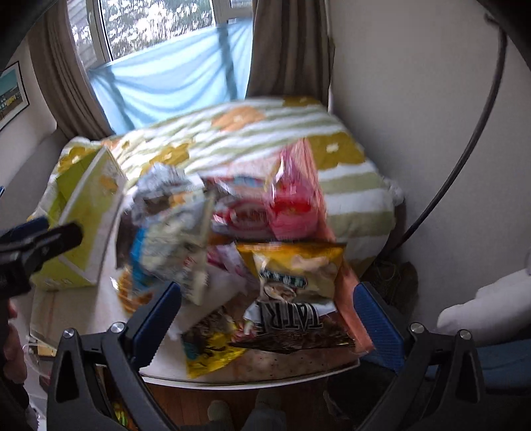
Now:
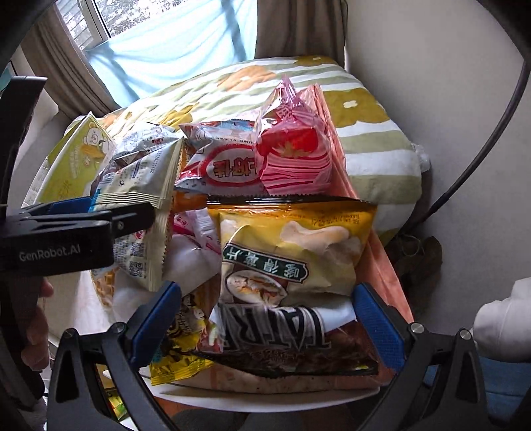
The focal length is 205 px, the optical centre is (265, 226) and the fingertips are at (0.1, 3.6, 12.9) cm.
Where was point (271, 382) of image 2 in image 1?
[280, 368]
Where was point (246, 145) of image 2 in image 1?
[259, 202]
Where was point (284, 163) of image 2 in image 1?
[288, 219]
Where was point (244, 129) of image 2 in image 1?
[253, 185]
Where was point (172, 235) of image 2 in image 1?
[207, 264]
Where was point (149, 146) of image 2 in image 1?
[168, 188]
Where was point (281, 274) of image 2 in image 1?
[293, 284]
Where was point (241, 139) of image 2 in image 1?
[255, 196]
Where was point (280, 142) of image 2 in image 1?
[286, 206]
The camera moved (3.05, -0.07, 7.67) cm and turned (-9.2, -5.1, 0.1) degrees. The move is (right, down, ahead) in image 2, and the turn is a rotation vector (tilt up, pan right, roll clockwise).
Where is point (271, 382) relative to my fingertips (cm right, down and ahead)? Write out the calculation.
In image 1: (280, 368)
Lens distortion: large, but it mostly cancels out here
Corrected for the turn = (280, 368) rotated by (9.2, 5.1, -0.1) degrees = (297, 325)
Disparity in y = 325 − 382 = -57 px
Pixels from centre = 325 − 226 = 99 px
Depth = (focal length × move down − pixels from centre × move ahead) / disparity = (205 × (-0.07) − 99 × 7.67) / (-57) = (-14.35 − 759.33) / (-57) = -773.68 / (-57) = 13.6 cm
Right of the camera ≈ 0.5 cm
Down from the camera ≈ 13.3 cm
From the fingertips = (right, down, depth) − fingertips = (0.5, 13.3, 13.6) − (0.1, 3.6, 12.9) = (0.4, 9.7, 0.7) cm
Between the fingers? no
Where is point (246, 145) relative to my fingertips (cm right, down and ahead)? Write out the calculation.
In image 1: (259, 202)
Lens distortion: small
Corrected for the turn = (259, 202) rotated by (9.2, 5.1, -0.1) degrees = (277, 168)
Disparity in x = 277 − 246 = 31 px
Pixels from centre = 277 − 265 = 12 px
Depth = (focal length × move right − pixels from centre × move ahead) / disparity = (205 × 3.05 − 12 × 7.67) / 31 = (625.25 − 92.04) / 31 = 533.21 / 31 = 17.2 cm
Right of the camera ≈ -1.7 cm
Down from the camera ≈ -7.2 cm
From the fingertips = (right, down, depth) − fingertips = (-1.7, -7.2, 17.2) − (0.1, 3.6, 12.9) = (-1.8, -10.8, 4.3) cm
Between the fingers? no
